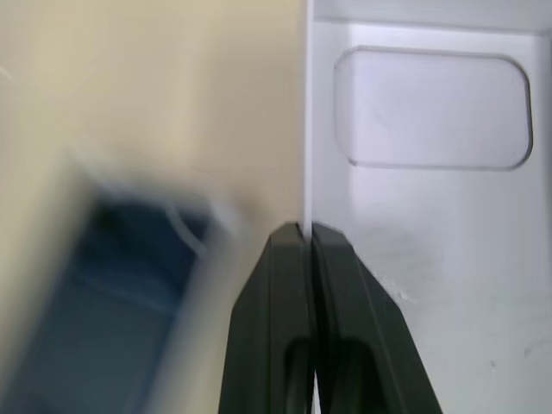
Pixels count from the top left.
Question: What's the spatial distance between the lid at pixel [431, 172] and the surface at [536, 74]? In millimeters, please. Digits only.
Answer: 65

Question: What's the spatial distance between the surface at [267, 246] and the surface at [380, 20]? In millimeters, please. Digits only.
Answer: 116

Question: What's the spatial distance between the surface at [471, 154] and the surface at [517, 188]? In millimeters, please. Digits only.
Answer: 22

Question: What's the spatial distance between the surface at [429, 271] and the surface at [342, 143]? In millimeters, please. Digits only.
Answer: 57

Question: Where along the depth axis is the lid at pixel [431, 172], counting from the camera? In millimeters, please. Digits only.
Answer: 130

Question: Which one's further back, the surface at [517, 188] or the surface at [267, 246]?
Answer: surface at [517, 188]

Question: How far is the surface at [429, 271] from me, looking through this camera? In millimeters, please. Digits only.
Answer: 124

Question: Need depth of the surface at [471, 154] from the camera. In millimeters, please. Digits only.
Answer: 134

